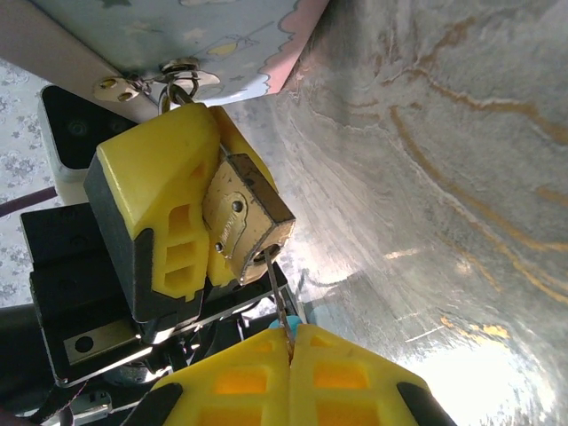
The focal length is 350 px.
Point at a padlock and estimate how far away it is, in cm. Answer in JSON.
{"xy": [245, 219], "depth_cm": 8.3}
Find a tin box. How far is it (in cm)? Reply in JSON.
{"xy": [177, 35], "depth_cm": 8.7}
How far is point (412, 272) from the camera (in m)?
0.09
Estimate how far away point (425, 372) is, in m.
0.10
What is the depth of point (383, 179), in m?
0.09
